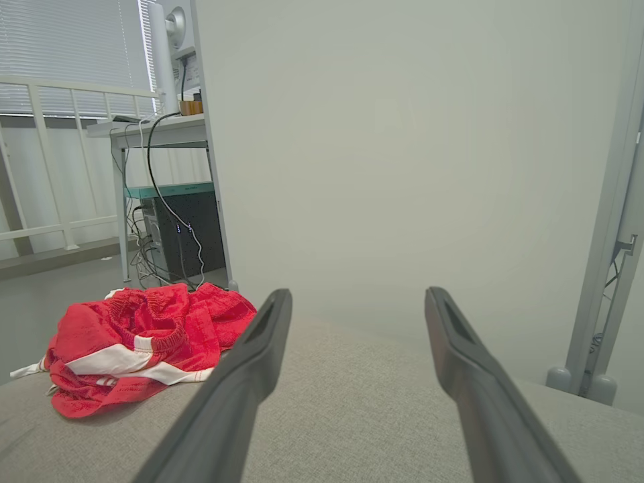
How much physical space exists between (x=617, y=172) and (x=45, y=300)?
7.955 feet

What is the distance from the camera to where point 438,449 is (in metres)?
0.271

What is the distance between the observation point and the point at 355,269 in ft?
2.605

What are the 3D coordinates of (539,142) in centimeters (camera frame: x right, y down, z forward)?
(35.3, -16.1, 50.2)

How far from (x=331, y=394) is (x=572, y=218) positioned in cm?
46.9

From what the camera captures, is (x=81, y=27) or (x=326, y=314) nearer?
(x=326, y=314)

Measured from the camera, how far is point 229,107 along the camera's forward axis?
3.021ft

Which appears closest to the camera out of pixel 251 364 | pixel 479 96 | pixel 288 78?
pixel 251 364

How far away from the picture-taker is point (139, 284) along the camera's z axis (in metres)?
1.932

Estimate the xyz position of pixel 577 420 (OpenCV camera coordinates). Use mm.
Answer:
(253, 178, 299)

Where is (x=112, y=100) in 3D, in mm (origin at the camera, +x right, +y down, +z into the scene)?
(-1422, -957, 2340)

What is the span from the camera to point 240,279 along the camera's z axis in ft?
3.605

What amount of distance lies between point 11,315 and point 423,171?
2.106 metres

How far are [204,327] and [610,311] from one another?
2.079 ft

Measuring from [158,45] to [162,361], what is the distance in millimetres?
1098

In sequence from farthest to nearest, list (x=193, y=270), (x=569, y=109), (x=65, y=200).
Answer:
1. (x=65, y=200)
2. (x=193, y=270)
3. (x=569, y=109)

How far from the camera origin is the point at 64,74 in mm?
2230

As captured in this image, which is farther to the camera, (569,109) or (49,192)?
(49,192)

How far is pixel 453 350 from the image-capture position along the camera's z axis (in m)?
0.078

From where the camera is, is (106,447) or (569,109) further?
(569,109)

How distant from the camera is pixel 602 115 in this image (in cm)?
44.5

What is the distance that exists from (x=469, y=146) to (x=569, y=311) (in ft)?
1.104

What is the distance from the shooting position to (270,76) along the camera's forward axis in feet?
2.641
